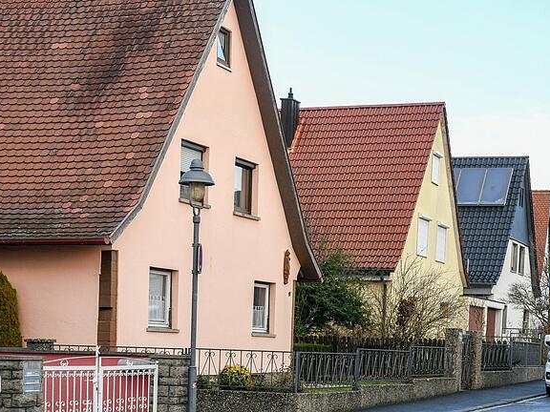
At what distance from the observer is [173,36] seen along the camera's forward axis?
2250 centimetres

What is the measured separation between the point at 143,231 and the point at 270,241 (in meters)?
5.25

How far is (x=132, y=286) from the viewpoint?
20.6 meters

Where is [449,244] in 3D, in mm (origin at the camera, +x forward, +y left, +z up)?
(40158, -5615, -1246)

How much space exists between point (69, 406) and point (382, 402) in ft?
31.7

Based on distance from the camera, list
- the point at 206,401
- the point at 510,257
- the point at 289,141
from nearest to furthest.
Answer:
the point at 206,401 < the point at 289,141 < the point at 510,257

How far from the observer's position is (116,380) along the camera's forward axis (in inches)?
631

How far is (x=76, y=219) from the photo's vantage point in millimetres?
19671

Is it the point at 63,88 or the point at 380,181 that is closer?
the point at 63,88

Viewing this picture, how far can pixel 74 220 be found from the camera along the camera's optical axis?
64.5 feet

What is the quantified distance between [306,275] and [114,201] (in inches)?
338

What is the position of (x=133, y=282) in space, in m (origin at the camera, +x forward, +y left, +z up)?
(20.61, 2.35, -1.28)

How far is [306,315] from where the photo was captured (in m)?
31.0

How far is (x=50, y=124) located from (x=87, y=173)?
1.62 meters

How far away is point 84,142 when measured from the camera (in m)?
21.3

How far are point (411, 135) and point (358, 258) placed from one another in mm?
4767

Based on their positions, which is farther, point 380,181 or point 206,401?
point 380,181

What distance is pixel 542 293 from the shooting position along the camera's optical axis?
50619 millimetres

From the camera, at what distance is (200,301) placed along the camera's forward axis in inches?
898

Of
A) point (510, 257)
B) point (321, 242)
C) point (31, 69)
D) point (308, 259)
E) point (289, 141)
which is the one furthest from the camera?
point (510, 257)

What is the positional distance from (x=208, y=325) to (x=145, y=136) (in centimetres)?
416

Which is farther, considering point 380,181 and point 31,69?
point 380,181

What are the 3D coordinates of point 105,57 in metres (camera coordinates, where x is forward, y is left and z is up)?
(22.89, 3.13, 2.74)
